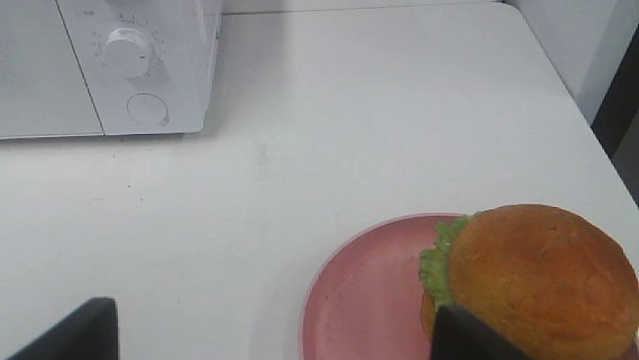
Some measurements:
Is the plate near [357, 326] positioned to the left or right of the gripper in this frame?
right
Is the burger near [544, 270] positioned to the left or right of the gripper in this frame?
right
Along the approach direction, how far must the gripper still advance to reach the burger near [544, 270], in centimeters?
14.6 cm
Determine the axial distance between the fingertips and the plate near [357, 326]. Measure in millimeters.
234 mm
